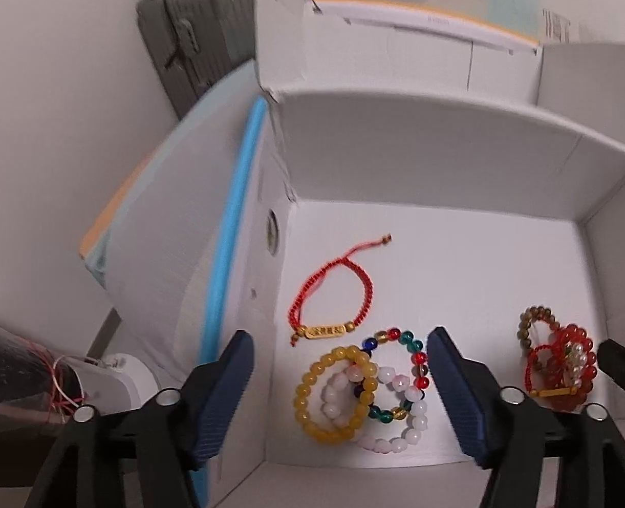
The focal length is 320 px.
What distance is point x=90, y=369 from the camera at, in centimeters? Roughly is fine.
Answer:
61 centimeters, roughly.
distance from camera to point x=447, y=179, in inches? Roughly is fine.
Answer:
About 9 inches.
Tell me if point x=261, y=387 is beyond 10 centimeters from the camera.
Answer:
yes
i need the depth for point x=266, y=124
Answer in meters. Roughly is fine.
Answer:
It's 0.18 meters away.
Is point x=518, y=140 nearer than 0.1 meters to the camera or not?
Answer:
no
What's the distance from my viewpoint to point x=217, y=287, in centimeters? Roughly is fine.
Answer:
Roughly 13 centimeters.
